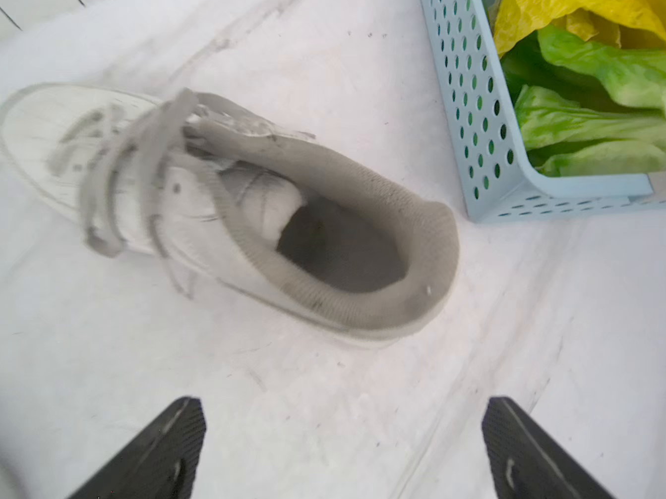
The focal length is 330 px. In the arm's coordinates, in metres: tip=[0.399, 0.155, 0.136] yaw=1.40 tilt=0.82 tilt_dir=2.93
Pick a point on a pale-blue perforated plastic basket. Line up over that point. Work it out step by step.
Pale-blue perforated plastic basket: at (453, 82)
Going straight down, the gripper lands at: (337, 384)
Error right in the image ≈ 0.084 m
Error up in the image ≈ 0.194 m
Image right, in the arm's axes = (cos(yaw), sin(yaw)) = (cos(1.40), sin(1.40)) = (0.170, 0.985)
Image up, in the arm's axes = (-sin(yaw), cos(yaw)) = (-0.985, 0.170)
Move = error right * image right + error up * image up = 0.084 * (0.170, 0.985) + 0.194 * (-0.985, 0.170) = (-0.177, 0.116) m
Goal = tip + move = (0.399, 0.155) + (-0.177, 0.116) = (0.222, 0.271) m
Distance to move = sqrt((-0.177)^2 + 0.116^2) = 0.212 m
Lined up already (within 0.02 m)? 0.212 >= 0.02, so no
